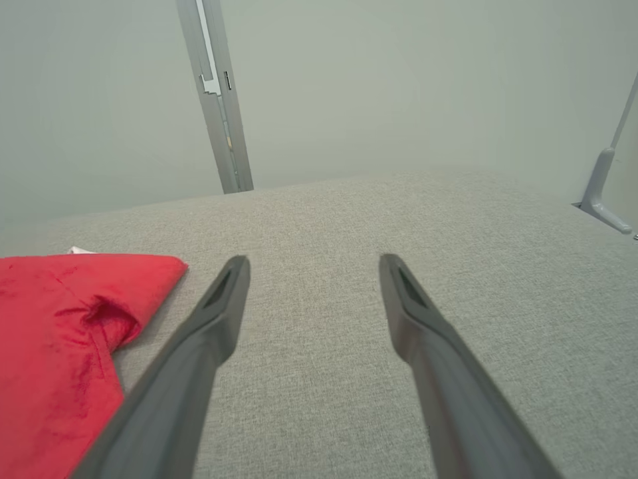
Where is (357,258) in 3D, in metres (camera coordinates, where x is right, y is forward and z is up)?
(0.036, 0.313, -0.018)

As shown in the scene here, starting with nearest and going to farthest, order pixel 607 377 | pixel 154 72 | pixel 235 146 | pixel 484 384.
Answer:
pixel 484 384
pixel 607 377
pixel 154 72
pixel 235 146

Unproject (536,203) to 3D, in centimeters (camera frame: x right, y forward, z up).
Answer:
(26.3, 40.6, 4.3)

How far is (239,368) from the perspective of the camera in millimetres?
220

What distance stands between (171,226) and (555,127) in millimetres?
943

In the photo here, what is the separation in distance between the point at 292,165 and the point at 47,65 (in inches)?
20.75

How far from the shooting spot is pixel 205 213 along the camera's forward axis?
414mm

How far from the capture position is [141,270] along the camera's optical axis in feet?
0.875

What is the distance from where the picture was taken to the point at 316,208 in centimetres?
40.8

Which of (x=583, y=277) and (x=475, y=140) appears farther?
(x=475, y=140)

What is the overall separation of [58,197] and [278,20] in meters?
0.630

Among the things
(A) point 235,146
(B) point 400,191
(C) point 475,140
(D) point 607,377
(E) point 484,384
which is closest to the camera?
(E) point 484,384

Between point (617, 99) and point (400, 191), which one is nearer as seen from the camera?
point (400, 191)

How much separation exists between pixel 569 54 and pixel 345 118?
21.11 inches

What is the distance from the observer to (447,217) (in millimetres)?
373

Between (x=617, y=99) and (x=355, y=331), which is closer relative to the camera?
(x=355, y=331)

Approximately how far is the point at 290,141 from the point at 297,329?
23.18 inches

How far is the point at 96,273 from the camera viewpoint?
25.4 cm

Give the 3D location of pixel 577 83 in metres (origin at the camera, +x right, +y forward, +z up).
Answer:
(0.622, 0.792, 0.375)

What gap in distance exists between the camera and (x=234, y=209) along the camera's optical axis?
1.373 ft

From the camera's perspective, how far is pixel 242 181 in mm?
785

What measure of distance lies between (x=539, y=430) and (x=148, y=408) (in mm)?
219

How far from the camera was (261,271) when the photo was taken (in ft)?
0.987
